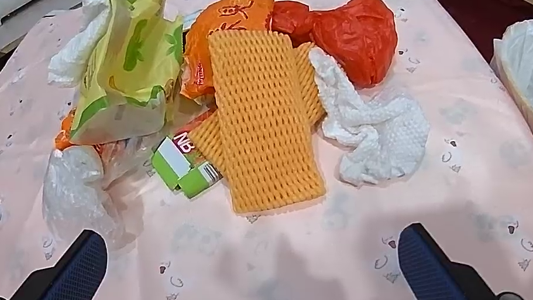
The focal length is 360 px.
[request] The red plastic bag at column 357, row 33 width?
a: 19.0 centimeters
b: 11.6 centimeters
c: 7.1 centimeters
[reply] c
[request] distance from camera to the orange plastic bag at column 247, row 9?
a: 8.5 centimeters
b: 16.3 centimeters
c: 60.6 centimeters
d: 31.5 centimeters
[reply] d
